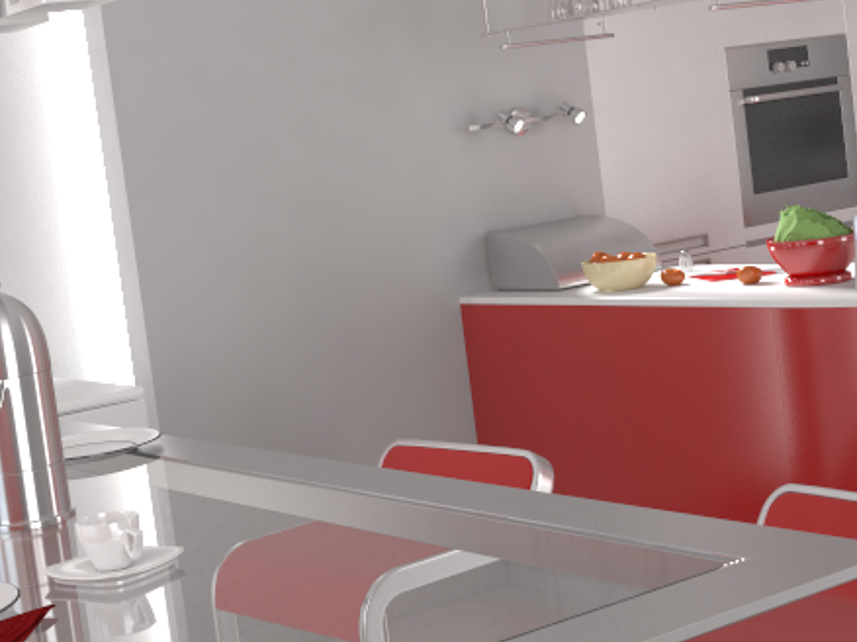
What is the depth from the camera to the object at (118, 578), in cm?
170.4
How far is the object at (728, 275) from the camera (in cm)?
473.8
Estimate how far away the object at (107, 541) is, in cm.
169.4
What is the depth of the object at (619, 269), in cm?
476.4
